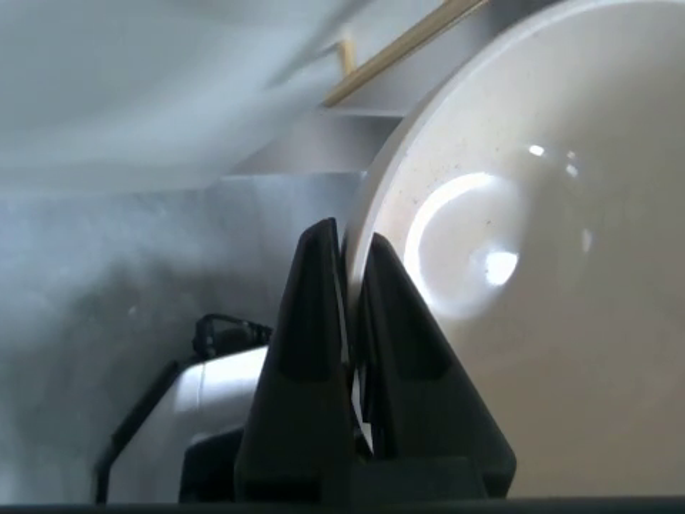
Operator: Guess how far point <156, 427> is from the lens. A rough figure will do. Use a full sentence.
Robot: The distance from the camera to point <156, 427> is 54 cm.
Operator: what is distance between point <156, 427> and point <146, 346>
A rough figure will do. Use a full sentence.
Robot: The distance from point <156, 427> to point <146, 346> is 24 cm.
Operator: Estimate depth: point <640, 347>. A rough figure will do. Use a full sentence.
Robot: From the look of it, point <640, 347> is 16 cm from the camera.
Operator: what's the real distance point <642, 102> to point <640, 347>
A rough figure will do. Use a full sentence.
Robot: The 3D distance between point <642, 102> and point <640, 347> comes to 8 cm.
